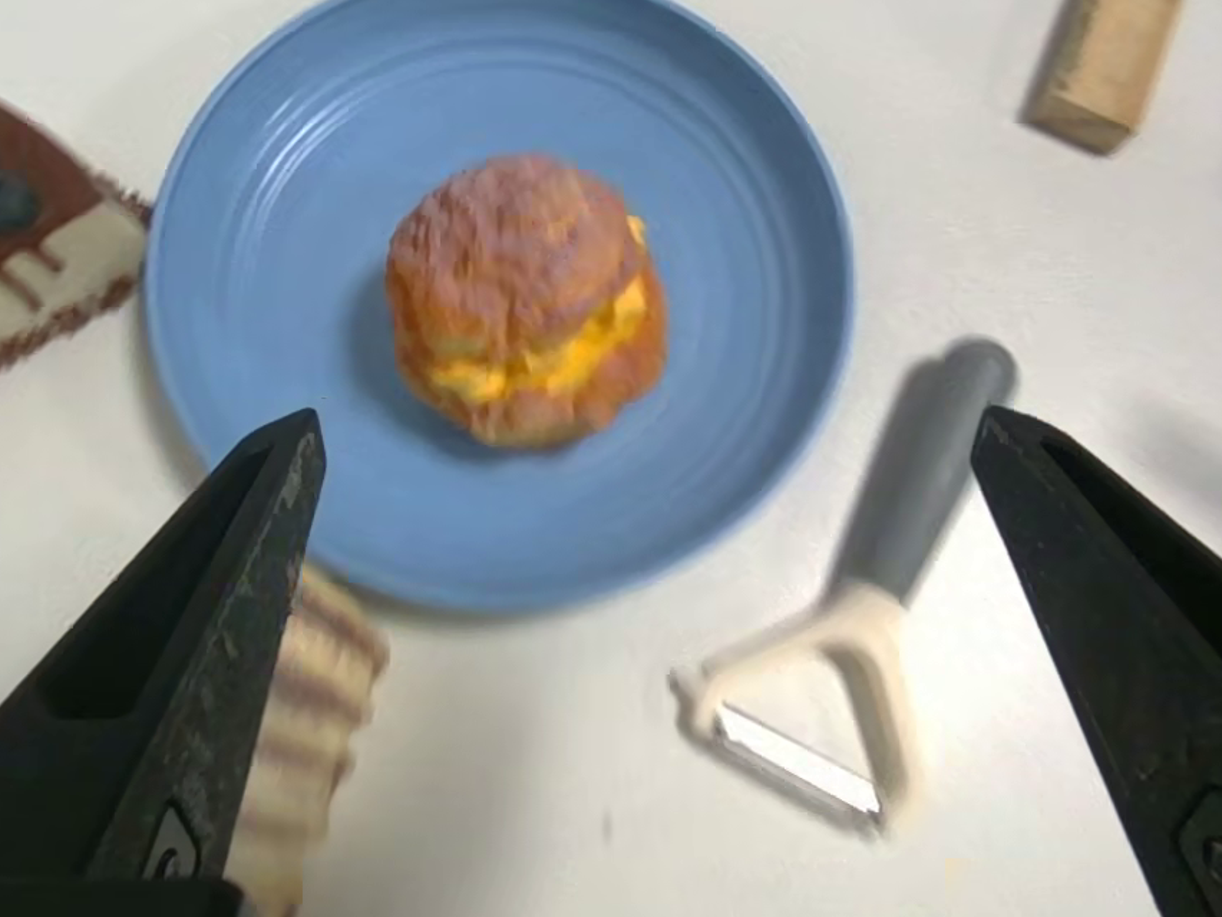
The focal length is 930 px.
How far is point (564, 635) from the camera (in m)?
0.26
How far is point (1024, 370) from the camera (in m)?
0.29
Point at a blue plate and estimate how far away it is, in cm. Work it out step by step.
Location: (466, 63)
Opposite edges: (249, 56), (755, 506)
Span in pixels = √((755 − 249)² + (506 − 56)²) = 677 px
True span ≈ 19.9 cm
Depth = focal length × true span ÷ span in pixels = 930 × 19.9 ÷ 677 = 27.3 cm
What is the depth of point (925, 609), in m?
0.27
